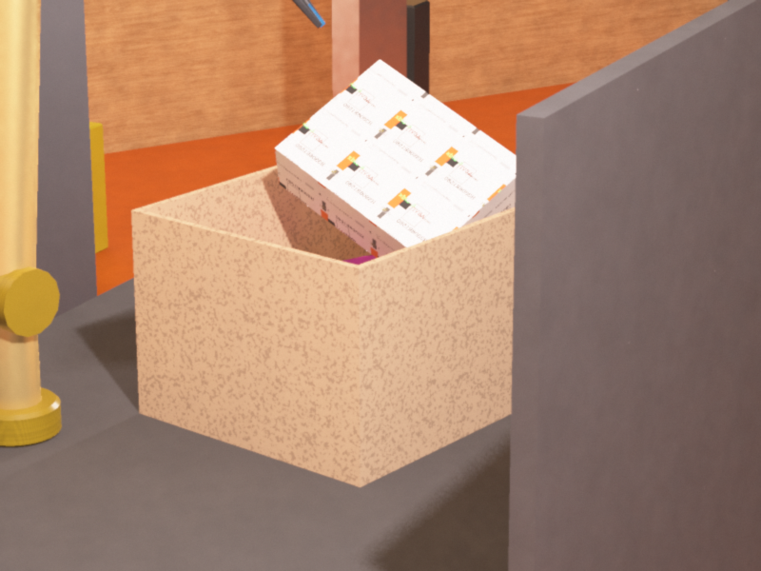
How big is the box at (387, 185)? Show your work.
True size ≈ 17.1 cm
Edges: (349, 237), (447, 107)
Apparent size = √((447 - 349)² + (237 - 107)²) = 163 px
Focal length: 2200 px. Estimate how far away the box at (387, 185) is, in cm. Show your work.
Distance from the camera = focal length × true size / apparent size = 2200 × 17.1 / 163 = 230.8 cm
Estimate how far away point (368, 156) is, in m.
2.264
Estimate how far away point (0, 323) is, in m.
2.165
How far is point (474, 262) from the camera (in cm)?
218.1
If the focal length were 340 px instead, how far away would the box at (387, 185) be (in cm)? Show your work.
Distance from the camera = focal length × true size / apparent size = 340 × 17.1 / 163 = 35.7 cm
